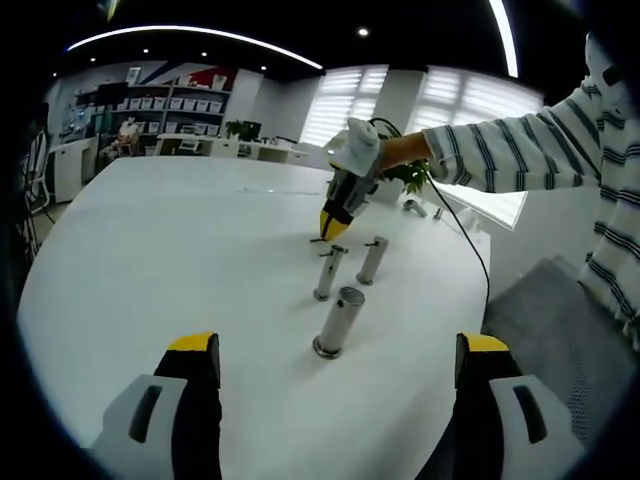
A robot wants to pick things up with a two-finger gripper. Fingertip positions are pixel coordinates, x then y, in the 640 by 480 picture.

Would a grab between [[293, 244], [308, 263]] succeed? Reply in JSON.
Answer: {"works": false, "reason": "misses"}

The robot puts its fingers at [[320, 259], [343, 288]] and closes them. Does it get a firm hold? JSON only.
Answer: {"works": true}

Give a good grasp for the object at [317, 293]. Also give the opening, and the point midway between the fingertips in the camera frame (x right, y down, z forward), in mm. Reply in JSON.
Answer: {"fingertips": [[320, 261], [339, 285]], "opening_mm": 41, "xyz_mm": [-4, 30, 219]}

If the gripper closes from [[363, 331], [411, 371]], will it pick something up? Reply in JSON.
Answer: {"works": false, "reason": "misses"}

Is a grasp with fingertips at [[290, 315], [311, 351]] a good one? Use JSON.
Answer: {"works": false, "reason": "misses"}

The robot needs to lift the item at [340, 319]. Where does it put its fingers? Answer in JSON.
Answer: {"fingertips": [[298, 310], [376, 331]]}

